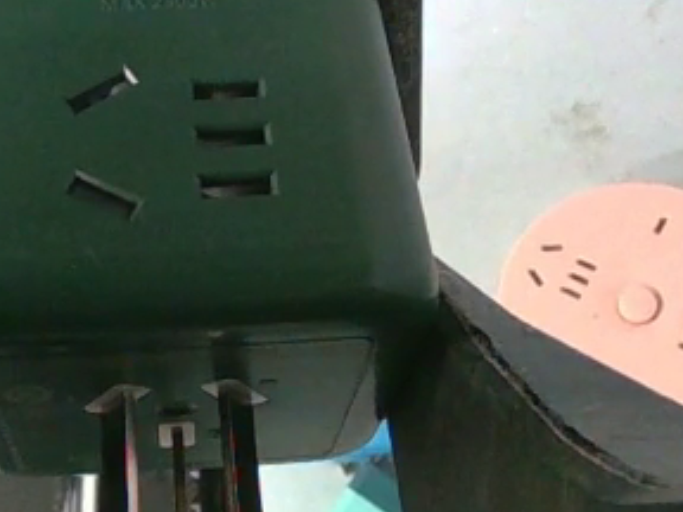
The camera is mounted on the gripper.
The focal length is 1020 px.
Q: Is the point at (3, 496) nearer to the camera than the point at (281, 202), or the other way round?
A: the point at (3, 496)
Q: Give me the range from the camera to the point at (190, 304).
A: 10.2 cm
Q: What's the depth to the point at (603, 131)?
A: 46.3 cm
Q: From the camera, how far is the point at (22, 458)?
A: 7.6 cm
